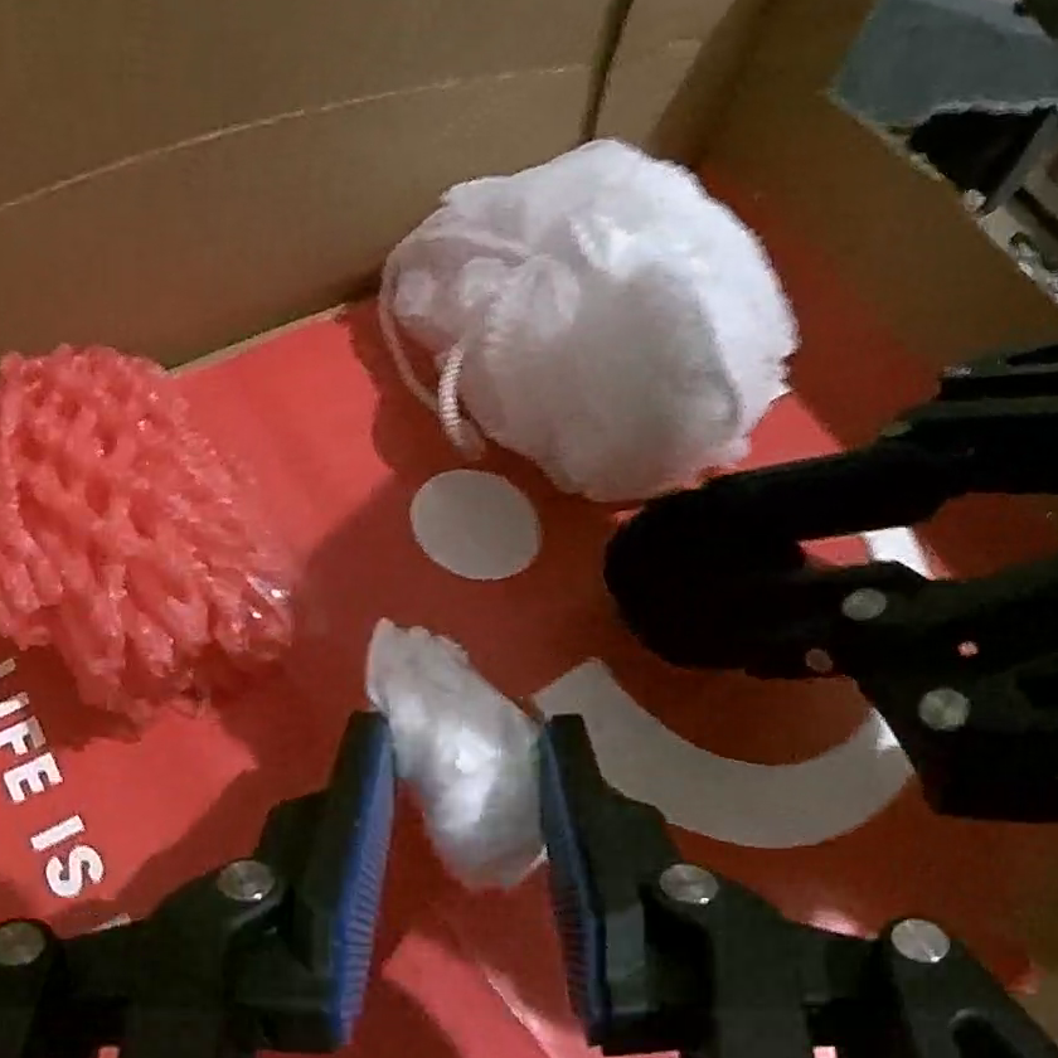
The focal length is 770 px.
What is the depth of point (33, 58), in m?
0.103
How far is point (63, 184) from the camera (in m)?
0.129
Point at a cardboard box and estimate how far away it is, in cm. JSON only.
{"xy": [161, 48], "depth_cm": 11.8}
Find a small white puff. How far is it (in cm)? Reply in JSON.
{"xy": [464, 766], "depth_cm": 11.5}
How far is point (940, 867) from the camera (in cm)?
15.9
